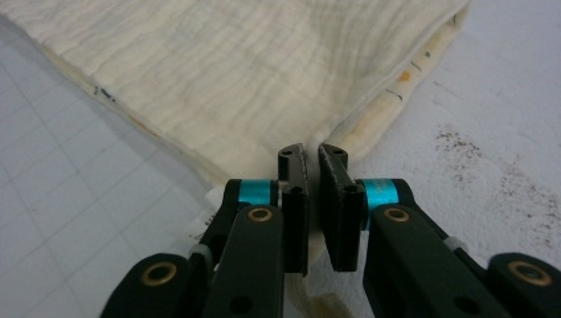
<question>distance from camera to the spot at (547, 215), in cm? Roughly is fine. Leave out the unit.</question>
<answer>10</answer>
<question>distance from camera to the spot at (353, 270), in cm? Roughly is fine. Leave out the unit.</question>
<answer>8</answer>
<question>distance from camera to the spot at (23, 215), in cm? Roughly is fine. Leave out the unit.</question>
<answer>12</answer>
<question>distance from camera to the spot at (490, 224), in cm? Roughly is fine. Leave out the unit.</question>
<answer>10</answer>
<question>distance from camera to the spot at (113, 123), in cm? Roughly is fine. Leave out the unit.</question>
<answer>14</answer>
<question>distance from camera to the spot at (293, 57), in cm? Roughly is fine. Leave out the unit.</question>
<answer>15</answer>
